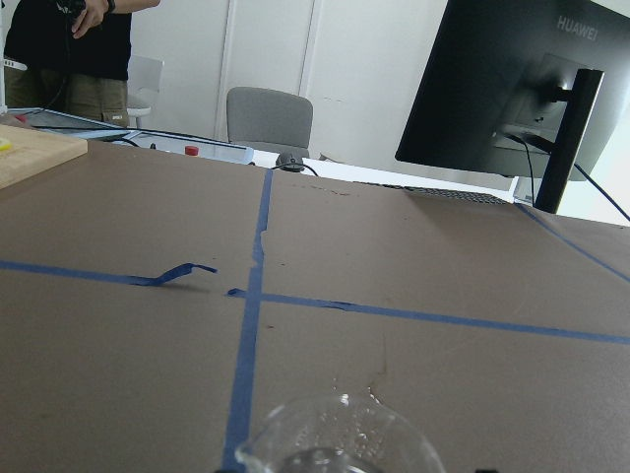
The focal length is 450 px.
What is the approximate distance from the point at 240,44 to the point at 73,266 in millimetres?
2307

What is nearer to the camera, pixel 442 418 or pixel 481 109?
pixel 442 418

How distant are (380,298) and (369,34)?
2358mm

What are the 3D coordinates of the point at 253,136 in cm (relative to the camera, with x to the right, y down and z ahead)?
(-29.7, -46.6, 215.5)

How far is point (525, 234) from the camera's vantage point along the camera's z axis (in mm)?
600

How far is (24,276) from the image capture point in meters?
0.284

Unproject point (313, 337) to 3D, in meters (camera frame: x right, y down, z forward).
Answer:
(-0.002, 0.063, 0.279)

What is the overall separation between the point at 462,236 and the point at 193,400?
40.7 cm

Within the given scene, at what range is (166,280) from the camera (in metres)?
0.307

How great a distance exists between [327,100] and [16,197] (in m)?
2.255

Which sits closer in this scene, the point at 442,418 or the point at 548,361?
the point at 442,418

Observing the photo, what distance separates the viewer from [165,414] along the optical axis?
0.656 ft

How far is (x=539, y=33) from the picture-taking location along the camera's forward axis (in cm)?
73.7

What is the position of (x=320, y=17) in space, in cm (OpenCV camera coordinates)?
(2.1, -112.6, 235.5)

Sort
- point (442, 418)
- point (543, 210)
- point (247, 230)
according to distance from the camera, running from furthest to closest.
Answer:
1. point (543, 210)
2. point (247, 230)
3. point (442, 418)

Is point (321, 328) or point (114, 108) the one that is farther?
point (114, 108)

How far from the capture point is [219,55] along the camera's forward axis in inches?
93.63

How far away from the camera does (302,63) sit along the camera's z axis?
2428mm

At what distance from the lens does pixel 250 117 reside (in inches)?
83.25

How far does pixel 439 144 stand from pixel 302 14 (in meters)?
1.874

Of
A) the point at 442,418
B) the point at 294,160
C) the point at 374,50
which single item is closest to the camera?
the point at 442,418

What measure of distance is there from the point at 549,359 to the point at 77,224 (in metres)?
0.371

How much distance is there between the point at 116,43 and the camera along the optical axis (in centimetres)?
156.9
